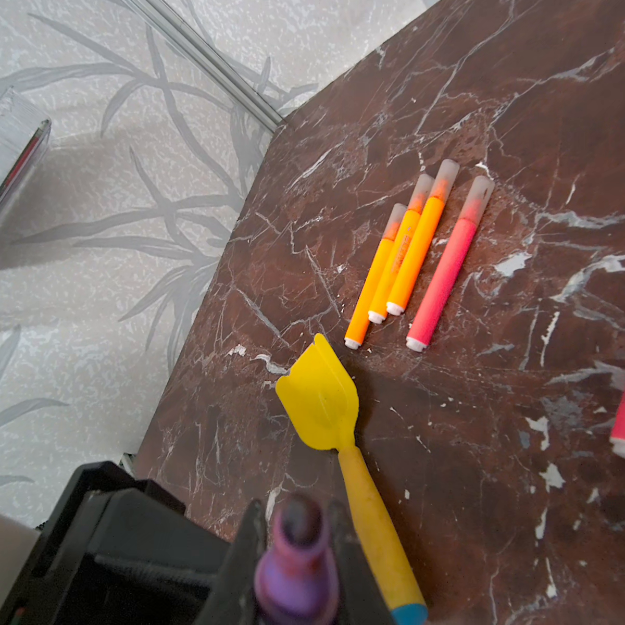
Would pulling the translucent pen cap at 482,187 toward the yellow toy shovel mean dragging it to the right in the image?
no
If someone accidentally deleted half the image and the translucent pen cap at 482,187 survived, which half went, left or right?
left
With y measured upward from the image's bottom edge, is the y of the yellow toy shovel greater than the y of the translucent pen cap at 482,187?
no
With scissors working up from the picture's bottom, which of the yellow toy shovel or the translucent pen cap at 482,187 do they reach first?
the yellow toy shovel
